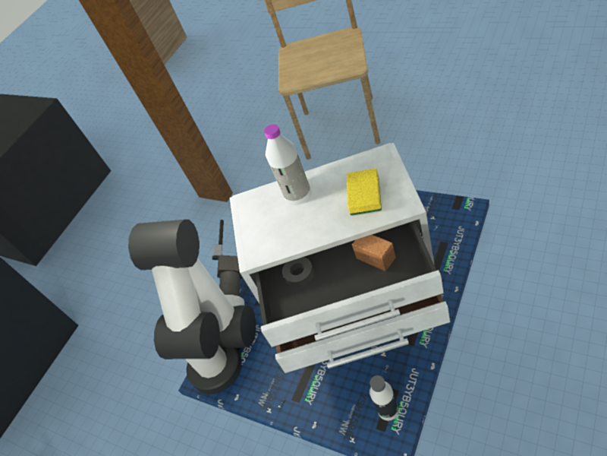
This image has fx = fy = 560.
please estimate depth for the bottle seen at (287, 166)
Reply in plain English.
The bottle seen at (287, 166) is at a depth of 1.14 metres.
distance from the bottle seen at (287, 166) to the sponge seen at (363, 191)? Reply in plain English.
The 3D distance between the bottle seen at (287, 166) and the sponge seen at (363, 191) comes to 0.17 metres.
Quick one: depth of the box seen at (374, 251)? Reply in plain English.
Along the camera's viewing axis, the box seen at (374, 251) is 1.13 metres out.
what depth is the sponge seen at (363, 191) at
Reply in plain English.
Measured from the camera, the sponge seen at (363, 191) is 1.16 metres away.
For this image, determine the depth of pixel (265, 227). Reply in plain English.
The distance from the camera to pixel (265, 227) is 1.21 metres.
